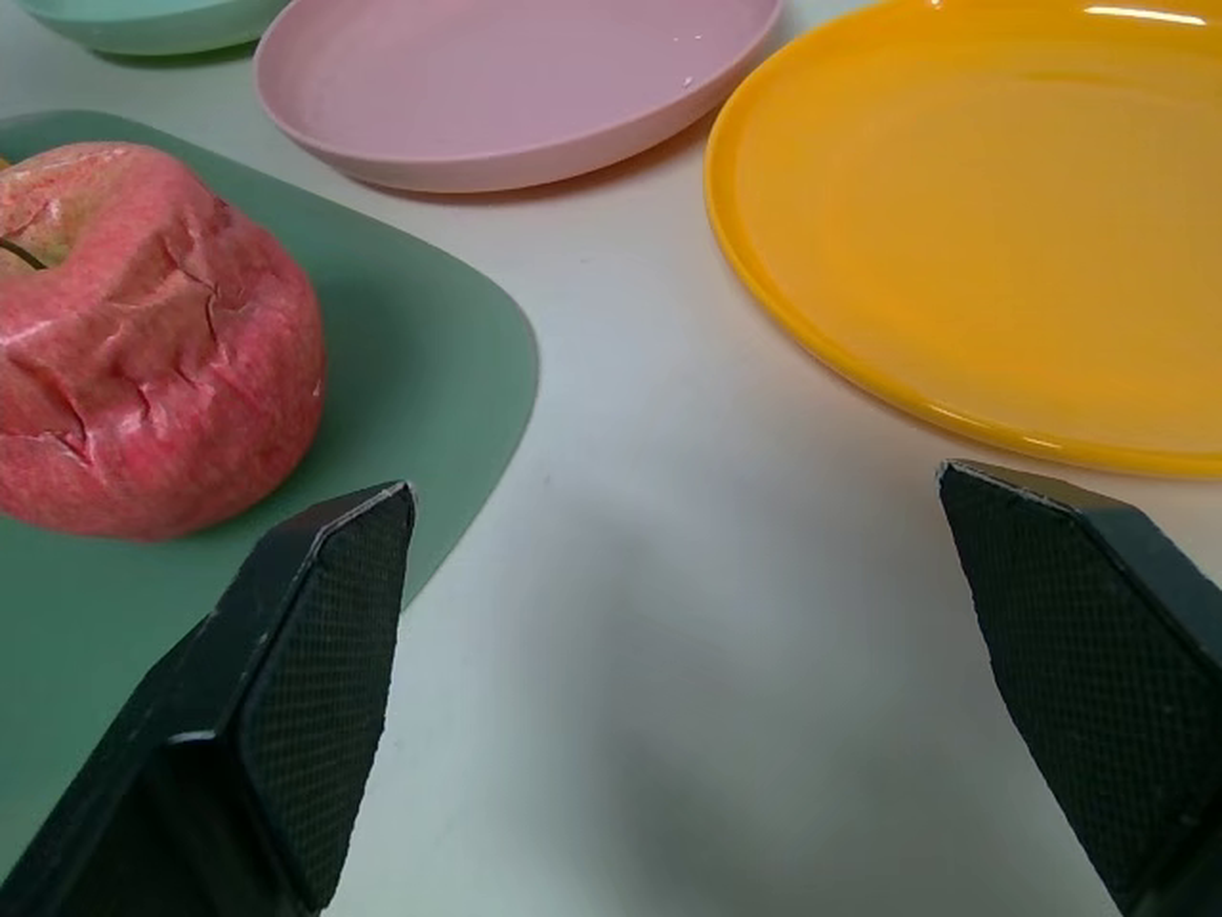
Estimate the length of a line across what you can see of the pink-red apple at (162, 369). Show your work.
Real size ≈ 7.7 cm
Opposite edges: (162, 151), (162, 539)
Size in the image = 539 - 151 = 388 px
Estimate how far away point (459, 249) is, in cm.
23.3
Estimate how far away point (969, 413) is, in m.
0.16
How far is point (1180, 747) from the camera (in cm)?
6.0
